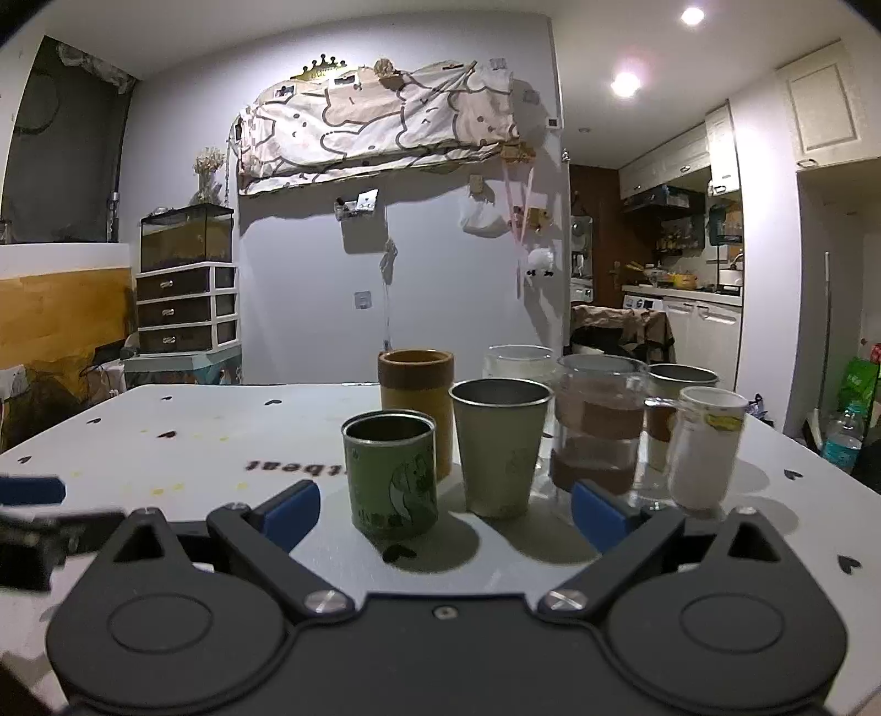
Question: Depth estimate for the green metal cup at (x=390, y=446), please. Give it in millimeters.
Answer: Approximately 275 millimeters.

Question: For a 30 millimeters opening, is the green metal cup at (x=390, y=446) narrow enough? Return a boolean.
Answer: false

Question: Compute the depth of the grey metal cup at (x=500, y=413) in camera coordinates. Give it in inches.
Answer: It's about 11.2 inches away.

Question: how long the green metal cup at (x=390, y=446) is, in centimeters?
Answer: It measures roughly 10.3 centimeters.

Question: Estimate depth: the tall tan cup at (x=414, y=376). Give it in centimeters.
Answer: Estimated at 35.4 centimeters.

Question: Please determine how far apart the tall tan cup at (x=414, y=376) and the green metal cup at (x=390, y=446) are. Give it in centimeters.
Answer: About 9.3 centimeters, straight-line.

